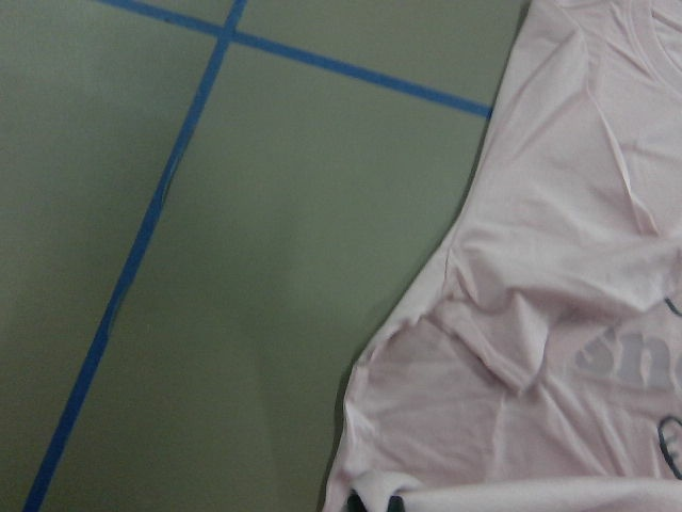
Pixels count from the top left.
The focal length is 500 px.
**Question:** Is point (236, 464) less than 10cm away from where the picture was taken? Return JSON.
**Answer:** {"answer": false}

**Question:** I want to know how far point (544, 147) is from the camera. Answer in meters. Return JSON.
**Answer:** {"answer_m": 0.364}

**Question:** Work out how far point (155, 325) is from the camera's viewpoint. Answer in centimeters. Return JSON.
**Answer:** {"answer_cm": 33.4}

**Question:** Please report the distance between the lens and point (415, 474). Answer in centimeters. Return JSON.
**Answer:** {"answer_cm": 31.6}

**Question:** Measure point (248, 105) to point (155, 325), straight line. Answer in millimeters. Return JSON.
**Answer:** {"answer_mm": 174}

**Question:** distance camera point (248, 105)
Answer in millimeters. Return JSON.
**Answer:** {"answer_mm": 372}

